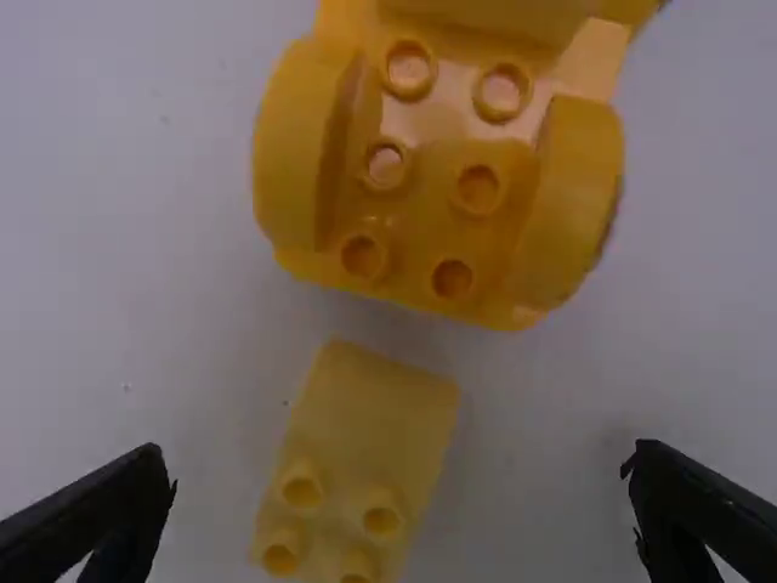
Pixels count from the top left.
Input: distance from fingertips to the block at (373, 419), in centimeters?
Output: 1 cm
